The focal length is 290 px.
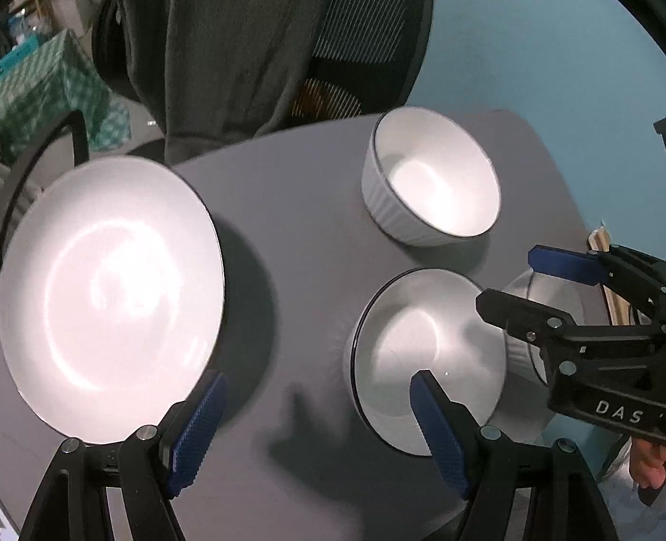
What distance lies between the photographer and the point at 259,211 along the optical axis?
0.20 m

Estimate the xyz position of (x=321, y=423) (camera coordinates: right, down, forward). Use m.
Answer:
(-0.007, 0.099, 0.172)

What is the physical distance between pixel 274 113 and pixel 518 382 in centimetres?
42.6

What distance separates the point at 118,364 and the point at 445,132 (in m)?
0.29

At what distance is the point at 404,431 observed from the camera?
163 millimetres

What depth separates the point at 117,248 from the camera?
5.97 inches

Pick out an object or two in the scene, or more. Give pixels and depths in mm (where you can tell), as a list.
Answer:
- office chair (367, 36)
- large white bowl (434, 188): 231 mm
- grey table (301, 212): 205 mm

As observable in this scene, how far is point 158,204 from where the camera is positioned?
147mm

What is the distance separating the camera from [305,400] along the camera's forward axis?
0.569 ft

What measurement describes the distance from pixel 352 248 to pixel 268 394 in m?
0.11

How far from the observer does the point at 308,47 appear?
0.27 metres

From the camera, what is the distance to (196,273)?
5.96 inches

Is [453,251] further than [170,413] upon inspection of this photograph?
Yes

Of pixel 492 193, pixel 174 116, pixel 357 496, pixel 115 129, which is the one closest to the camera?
pixel 357 496

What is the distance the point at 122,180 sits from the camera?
0.451 ft

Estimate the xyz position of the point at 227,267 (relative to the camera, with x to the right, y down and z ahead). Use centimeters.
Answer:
(-6.9, -0.3, 18.3)

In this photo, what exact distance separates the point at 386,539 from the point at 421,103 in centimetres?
69.9
